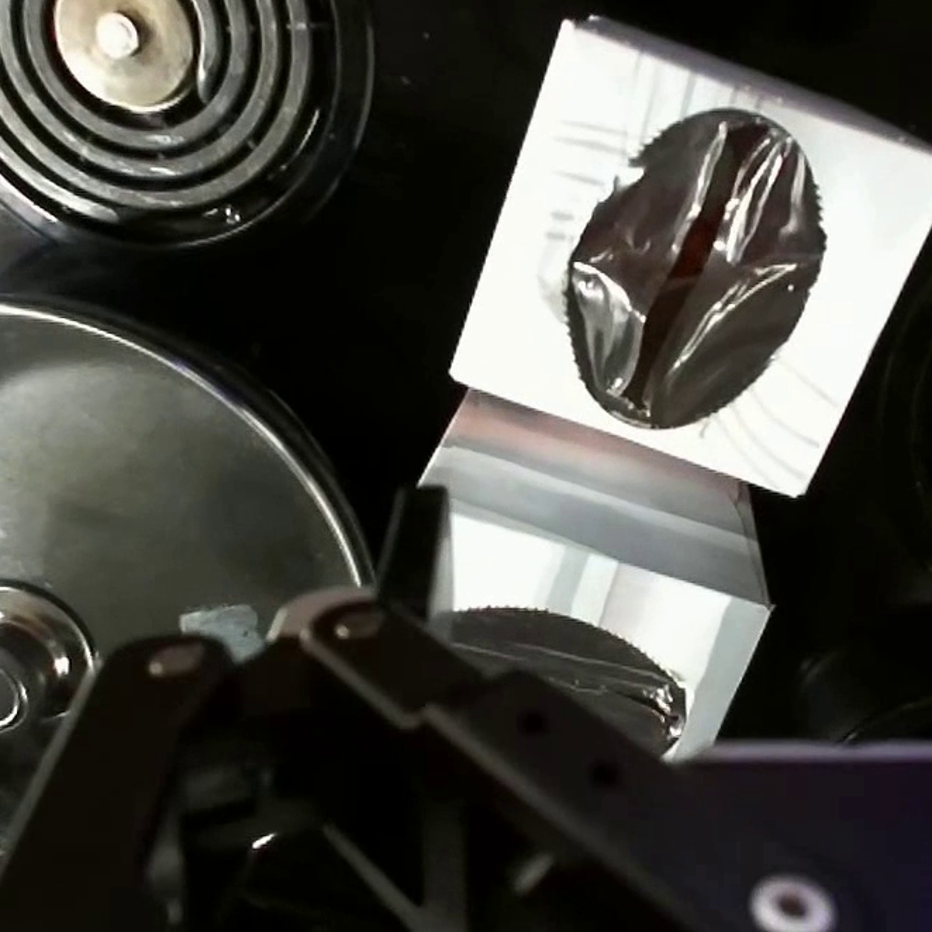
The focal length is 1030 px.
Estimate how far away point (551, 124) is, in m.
0.273
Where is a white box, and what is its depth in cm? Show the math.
Location: (628, 82)
Edges: (509, 194), (884, 322)
Size in the image = sqrt((884 - 509)**2 + (322 - 194)**2) = 396 px
Actual size ~ 11.0 cm
Distance = focal length * actual size / size in the image = 1030 * 11.0 / 396 = 28.6 cm
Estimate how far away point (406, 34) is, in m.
0.389
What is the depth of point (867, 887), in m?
0.082
